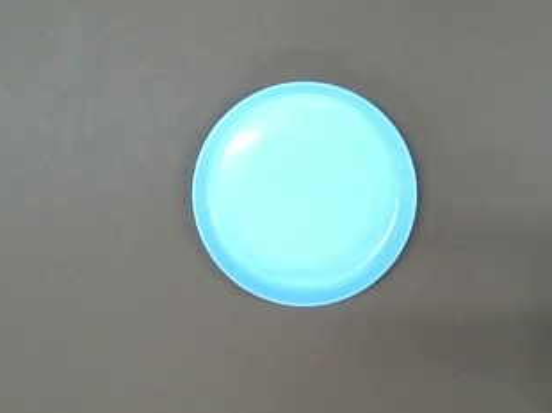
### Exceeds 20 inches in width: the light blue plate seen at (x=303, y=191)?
No

